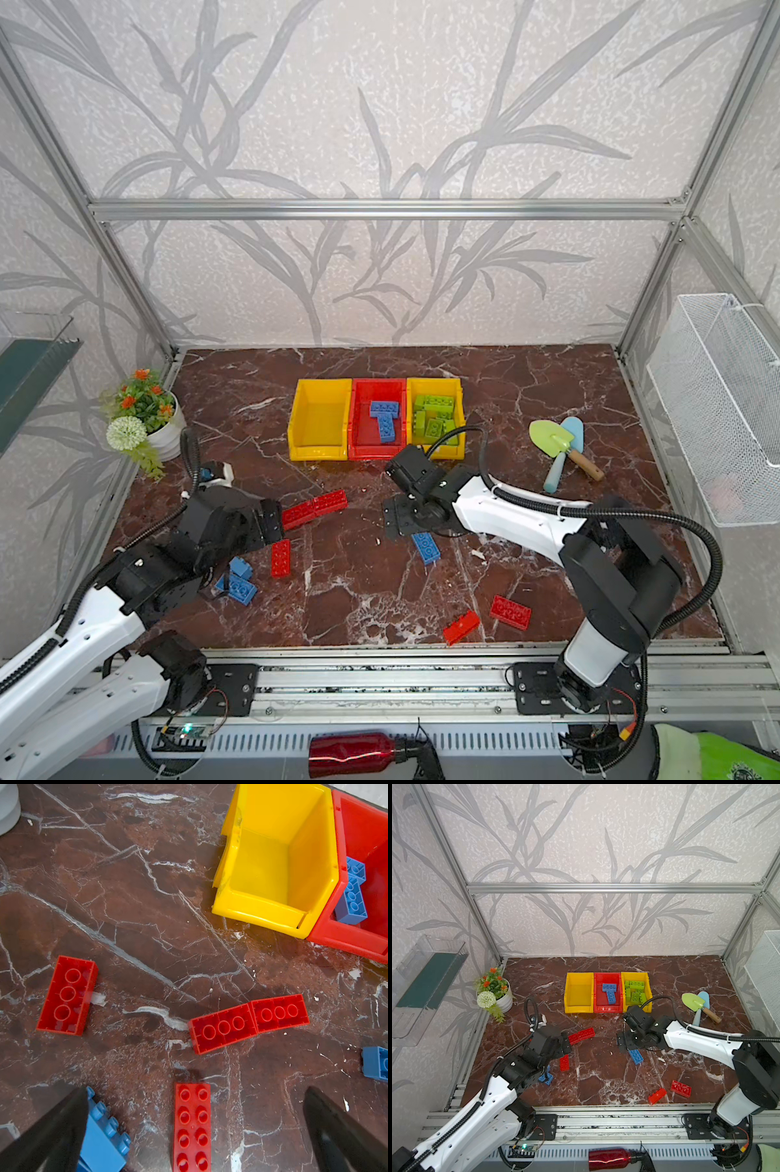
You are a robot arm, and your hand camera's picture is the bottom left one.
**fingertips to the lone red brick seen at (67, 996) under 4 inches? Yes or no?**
no

